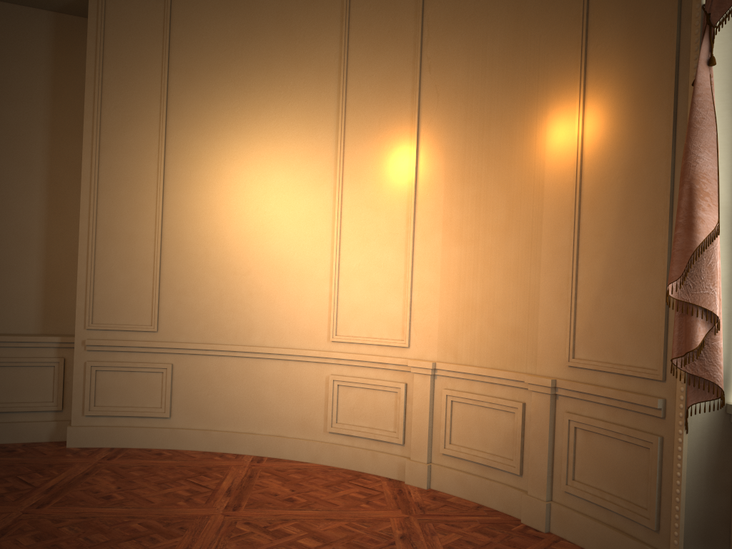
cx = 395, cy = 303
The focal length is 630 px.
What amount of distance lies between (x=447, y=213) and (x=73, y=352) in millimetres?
3441

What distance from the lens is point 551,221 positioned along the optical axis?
3.78 m

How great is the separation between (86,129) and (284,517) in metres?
3.60

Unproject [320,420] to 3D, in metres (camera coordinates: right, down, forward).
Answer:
(-0.59, 0.92, 5.01)

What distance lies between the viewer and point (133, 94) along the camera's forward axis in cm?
526

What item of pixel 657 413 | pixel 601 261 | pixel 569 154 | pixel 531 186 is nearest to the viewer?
pixel 657 413

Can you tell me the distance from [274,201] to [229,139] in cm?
66

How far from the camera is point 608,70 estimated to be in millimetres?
3447

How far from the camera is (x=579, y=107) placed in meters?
3.60

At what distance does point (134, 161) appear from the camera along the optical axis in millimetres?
5266

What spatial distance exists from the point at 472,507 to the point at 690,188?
7.76 feet

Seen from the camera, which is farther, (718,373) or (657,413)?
(657,413)

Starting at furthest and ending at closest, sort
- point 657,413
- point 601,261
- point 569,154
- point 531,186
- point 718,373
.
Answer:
1. point 531,186
2. point 569,154
3. point 601,261
4. point 657,413
5. point 718,373

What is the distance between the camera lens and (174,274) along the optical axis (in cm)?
528

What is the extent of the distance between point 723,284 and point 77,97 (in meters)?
5.42

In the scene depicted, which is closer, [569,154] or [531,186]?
[569,154]

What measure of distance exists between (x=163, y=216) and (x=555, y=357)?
135 inches

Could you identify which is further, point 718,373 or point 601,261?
point 601,261

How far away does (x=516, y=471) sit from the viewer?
3.91 metres

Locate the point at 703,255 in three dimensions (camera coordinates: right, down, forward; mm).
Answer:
(1336, -209, 2746)

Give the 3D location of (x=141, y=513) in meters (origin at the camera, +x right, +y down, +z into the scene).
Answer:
(-1.48, 1.22, 3.69)

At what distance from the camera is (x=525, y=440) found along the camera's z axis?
3.89m

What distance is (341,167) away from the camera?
495 centimetres
